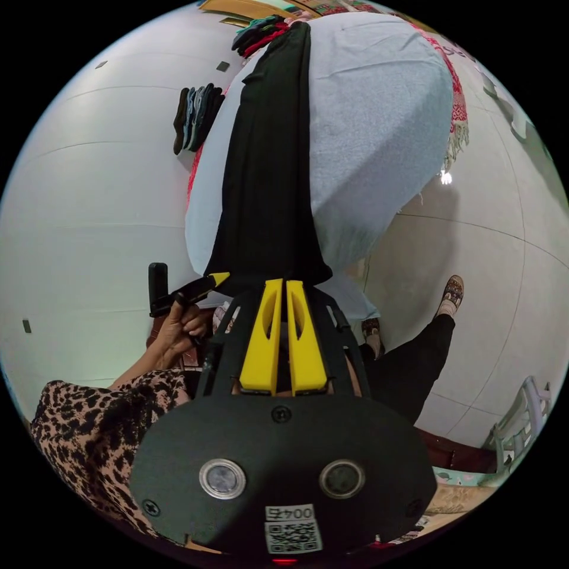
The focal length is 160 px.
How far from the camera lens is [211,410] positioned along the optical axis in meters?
0.044

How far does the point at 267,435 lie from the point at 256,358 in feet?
0.109

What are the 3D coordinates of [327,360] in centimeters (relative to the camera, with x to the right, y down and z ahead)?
(2.0, 3.2, 6.7)

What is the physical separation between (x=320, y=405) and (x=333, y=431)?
0.033 feet

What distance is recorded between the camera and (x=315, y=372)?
6.3 cm

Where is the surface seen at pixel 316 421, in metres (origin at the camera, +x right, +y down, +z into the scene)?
(0.011, 0.042, 0.042)

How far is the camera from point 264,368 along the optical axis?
0.064 metres

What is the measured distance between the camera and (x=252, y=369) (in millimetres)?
63

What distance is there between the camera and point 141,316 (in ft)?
3.382

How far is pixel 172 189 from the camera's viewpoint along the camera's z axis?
95.1 centimetres

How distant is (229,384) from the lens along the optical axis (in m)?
0.058

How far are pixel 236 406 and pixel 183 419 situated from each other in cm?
2.0

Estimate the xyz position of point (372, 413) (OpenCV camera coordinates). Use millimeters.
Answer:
(31, 43, 42)

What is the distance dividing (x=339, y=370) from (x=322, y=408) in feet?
0.071

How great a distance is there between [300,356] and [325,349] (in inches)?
0.49

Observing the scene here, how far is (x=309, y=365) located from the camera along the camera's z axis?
2.57 inches

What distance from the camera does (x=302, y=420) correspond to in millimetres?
43
